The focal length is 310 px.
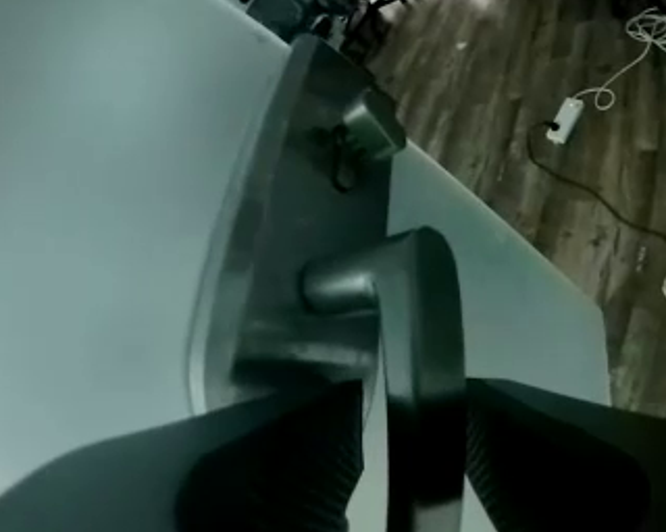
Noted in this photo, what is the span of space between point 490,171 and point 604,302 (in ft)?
2.27

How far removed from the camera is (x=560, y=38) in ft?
3.06

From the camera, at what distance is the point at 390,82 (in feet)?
6.25

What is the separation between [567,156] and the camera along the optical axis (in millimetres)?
871

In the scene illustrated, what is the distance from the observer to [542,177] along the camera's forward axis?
0.94 meters

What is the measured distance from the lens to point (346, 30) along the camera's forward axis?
2333 mm

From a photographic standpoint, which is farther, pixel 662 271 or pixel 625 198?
pixel 625 198

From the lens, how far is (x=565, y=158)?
0.88 meters

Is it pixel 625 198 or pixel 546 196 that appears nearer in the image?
pixel 625 198

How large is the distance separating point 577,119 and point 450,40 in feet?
3.61

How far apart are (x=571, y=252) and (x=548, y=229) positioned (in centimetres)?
11.9

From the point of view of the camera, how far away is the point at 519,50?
3.648ft

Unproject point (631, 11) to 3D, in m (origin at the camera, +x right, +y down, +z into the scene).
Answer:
(1.185, -1.070, 0.660)

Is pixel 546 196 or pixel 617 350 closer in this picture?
pixel 617 350

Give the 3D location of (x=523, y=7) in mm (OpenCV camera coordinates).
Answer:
(944, -1393, 1125)

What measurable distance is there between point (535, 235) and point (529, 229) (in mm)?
35

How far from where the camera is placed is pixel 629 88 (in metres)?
0.69
